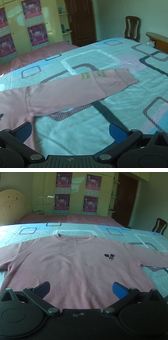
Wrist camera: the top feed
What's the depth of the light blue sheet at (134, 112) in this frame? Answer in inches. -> Its depth is about 11.9 inches.
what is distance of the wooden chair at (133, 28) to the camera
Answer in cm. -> Looks like 219.6 centimeters.
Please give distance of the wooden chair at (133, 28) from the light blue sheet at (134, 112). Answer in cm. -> Around 247.6 centimeters, point to point.
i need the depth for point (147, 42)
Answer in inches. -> The camera is 70.6 inches from point (147, 42).
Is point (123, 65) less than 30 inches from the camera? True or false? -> True
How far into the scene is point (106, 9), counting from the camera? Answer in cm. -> About 272.2 centimeters.
